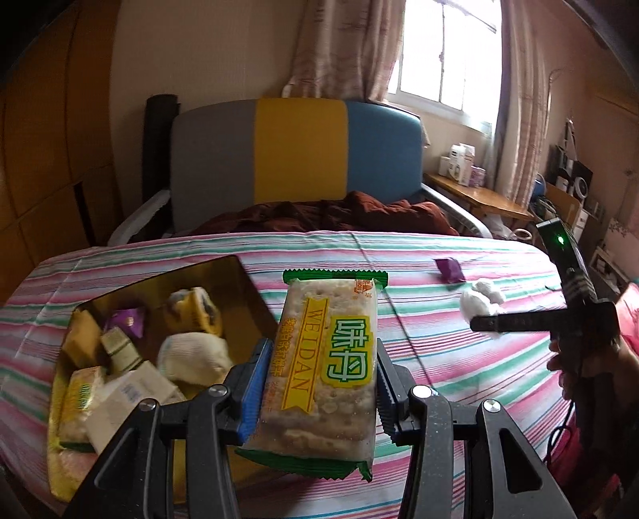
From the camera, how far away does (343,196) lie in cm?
98.3

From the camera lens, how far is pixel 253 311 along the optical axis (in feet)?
0.999

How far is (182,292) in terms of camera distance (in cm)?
25.2

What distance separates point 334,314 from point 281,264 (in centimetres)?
30.4

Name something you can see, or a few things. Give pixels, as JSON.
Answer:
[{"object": "open gold-lined box", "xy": [239, 279]}, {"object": "yellow WEIDAN band", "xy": [303, 367]}]

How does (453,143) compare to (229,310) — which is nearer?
(229,310)

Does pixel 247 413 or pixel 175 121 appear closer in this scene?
pixel 247 413

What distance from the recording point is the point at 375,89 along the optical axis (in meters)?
0.878

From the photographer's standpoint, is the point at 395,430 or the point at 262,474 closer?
the point at 395,430

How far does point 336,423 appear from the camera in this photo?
0.258 ft

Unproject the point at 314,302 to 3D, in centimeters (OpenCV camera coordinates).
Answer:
(-0.2, 1.2, 12.3)

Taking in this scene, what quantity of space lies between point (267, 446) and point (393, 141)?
1140 mm

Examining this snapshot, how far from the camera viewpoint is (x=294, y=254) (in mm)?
436

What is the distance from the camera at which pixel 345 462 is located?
69 millimetres

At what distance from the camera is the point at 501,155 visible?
3.849ft

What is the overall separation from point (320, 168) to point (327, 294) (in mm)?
921

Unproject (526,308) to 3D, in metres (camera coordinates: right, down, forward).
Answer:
(0.420, 0.059, 0.356)

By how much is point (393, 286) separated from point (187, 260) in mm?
366
